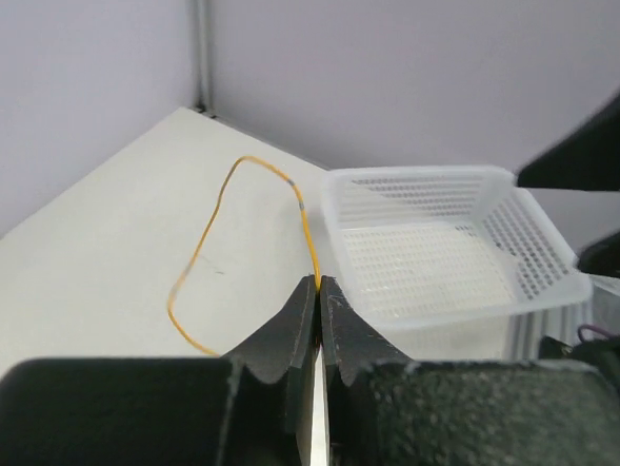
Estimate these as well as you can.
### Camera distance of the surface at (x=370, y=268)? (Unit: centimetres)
It's about 64.5 centimetres away.

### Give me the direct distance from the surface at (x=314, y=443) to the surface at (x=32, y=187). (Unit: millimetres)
About 522 millimetres.

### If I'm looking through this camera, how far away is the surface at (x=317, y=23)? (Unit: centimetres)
Maybe 67.9 centimetres.

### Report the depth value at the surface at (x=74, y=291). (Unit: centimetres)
Somewhere near 54.5 centimetres.

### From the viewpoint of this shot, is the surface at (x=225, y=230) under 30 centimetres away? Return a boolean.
false

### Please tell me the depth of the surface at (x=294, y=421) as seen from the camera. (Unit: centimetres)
Approximately 6.8 centimetres.

